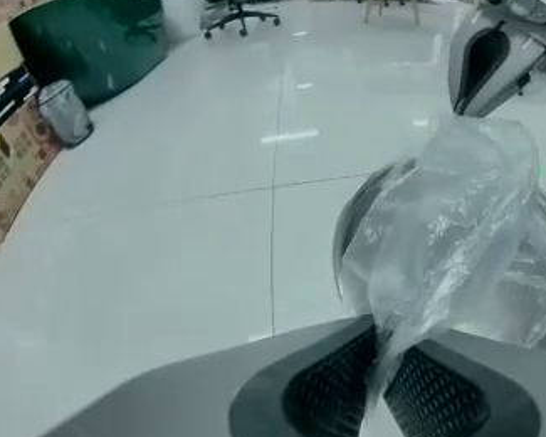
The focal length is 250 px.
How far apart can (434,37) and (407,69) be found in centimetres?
82.3

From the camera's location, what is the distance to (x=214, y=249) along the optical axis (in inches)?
24.21

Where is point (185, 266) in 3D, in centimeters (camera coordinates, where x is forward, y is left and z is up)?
(60.5, 20.0, -10.8)

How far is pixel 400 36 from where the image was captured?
139.5 cm

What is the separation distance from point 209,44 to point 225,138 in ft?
4.980

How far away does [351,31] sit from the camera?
1.583 m

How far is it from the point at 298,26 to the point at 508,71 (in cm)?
228.2

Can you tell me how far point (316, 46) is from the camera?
141.4 centimetres

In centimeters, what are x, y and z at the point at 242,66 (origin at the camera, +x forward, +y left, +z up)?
(135.2, 21.8, 84.1)

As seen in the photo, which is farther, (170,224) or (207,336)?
(170,224)

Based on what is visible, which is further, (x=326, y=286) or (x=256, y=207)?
(x=256, y=207)

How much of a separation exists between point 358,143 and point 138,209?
0.684m

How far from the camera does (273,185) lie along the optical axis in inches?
27.32

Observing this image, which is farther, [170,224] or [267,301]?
[170,224]

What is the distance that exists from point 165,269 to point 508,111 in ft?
4.334

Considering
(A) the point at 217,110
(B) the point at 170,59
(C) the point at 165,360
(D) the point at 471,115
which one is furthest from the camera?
(B) the point at 170,59

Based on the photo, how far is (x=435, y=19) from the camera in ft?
5.702

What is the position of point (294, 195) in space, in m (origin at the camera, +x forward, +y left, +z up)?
(0.655, -0.054, 0.058)

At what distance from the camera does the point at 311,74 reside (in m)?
1.120

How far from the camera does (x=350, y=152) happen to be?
0.710 meters

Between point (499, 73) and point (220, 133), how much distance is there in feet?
2.915

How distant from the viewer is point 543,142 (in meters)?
0.542

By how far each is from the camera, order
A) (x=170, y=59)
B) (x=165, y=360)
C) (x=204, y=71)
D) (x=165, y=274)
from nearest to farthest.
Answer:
(x=165, y=360) → (x=165, y=274) → (x=204, y=71) → (x=170, y=59)
